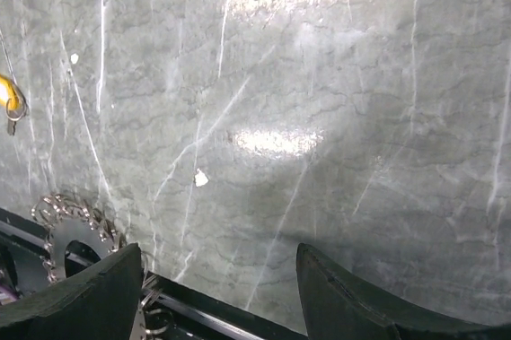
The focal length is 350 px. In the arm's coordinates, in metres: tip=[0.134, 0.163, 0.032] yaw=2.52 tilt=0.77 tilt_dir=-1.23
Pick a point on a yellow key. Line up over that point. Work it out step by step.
Yellow key: pixel (1, 88)
Where the gripper would land: (250, 229)
Error right in the picture: about -0.226 m
Error up in the picture: about 0.046 m
Picture right, in the arm's axes = (cos(yaw), sin(yaw)) = (cos(2.52), sin(2.52)) = (-0.813, 0.582)
Picture up, in the arm's axes = (-sin(yaw), cos(yaw)) = (-0.582, -0.813)
Move = error right * picture right + error up * picture up = -0.226 * (-0.813, 0.582) + 0.046 * (-0.582, -0.813) = (0.157, -0.169) m
Target = tip + move = (0.134, 0.163) + (0.157, -0.169) = (0.291, -0.006) m
Length of the move = sqrt(0.157^2 + (-0.169)^2) = 0.231 m
Already lined up (within 0.02 m)? 0.231 >= 0.02, so no
